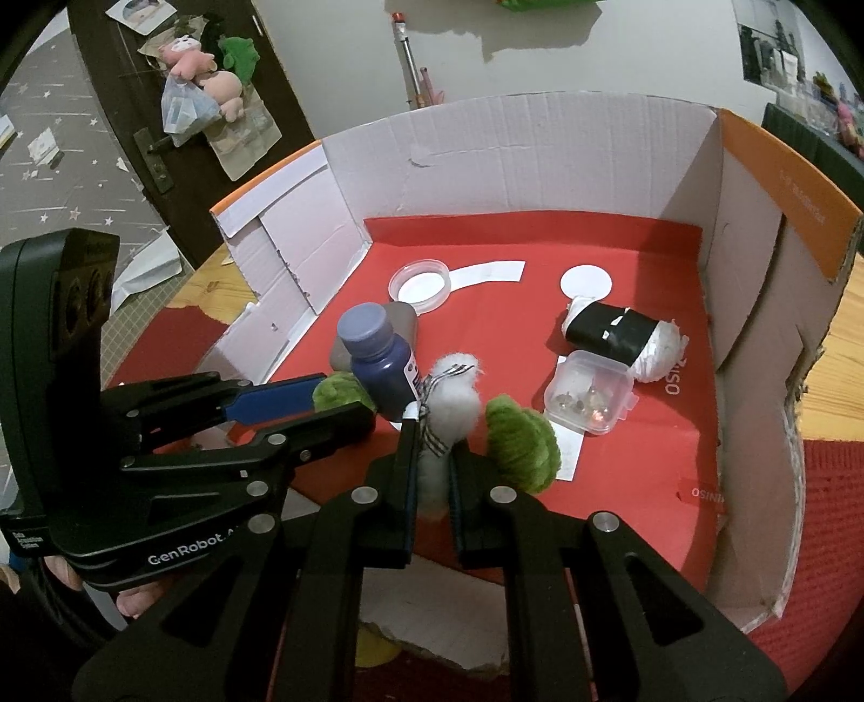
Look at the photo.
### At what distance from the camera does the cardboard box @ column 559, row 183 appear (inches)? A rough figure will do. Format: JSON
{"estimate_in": 7}

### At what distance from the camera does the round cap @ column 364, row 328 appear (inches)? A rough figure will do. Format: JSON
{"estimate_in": 5}

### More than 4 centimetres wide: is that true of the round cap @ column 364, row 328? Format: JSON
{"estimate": false}

